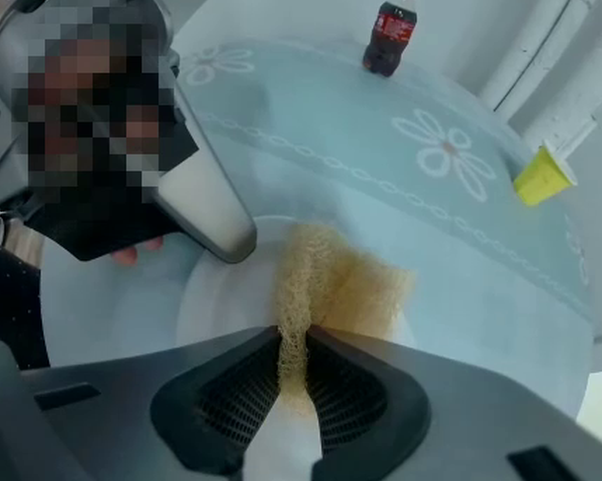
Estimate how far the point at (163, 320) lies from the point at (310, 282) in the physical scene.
~9.0 centimeters

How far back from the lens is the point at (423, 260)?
~15.3 centimeters

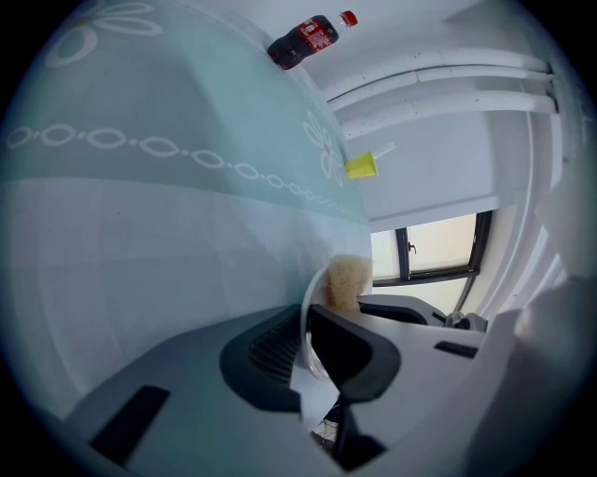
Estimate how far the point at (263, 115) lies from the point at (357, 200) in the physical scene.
~35.9 centimeters

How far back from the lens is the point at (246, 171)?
~8.7 centimeters

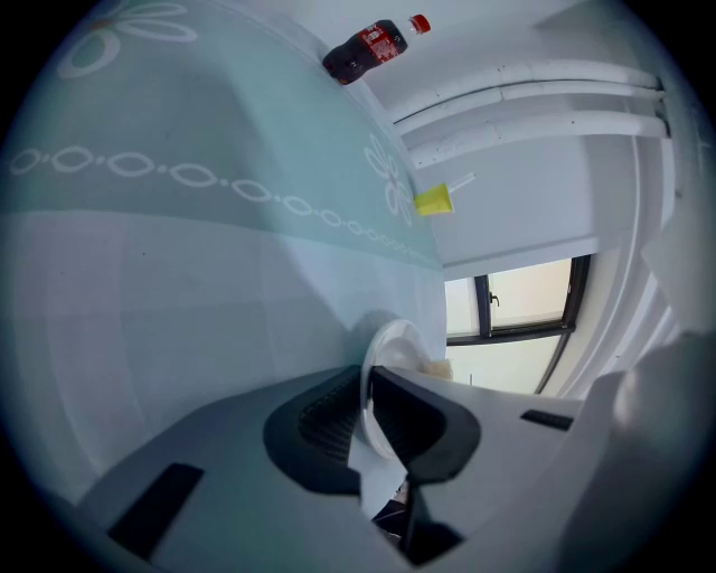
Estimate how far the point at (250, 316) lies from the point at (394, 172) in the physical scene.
~30.5 centimeters

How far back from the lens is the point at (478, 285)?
~112.4 centimeters

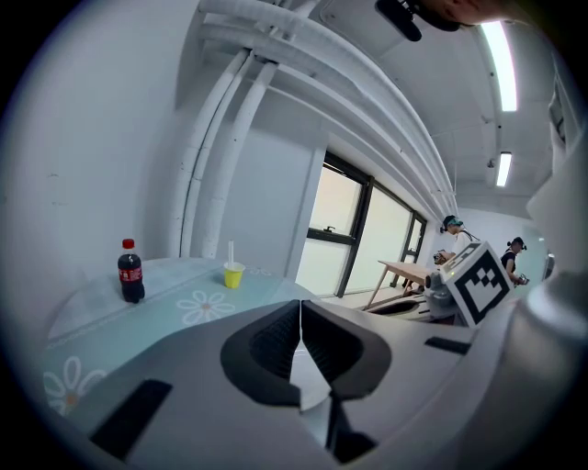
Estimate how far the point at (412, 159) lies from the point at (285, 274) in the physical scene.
~178.5 centimeters

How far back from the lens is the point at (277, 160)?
~86.6 centimeters

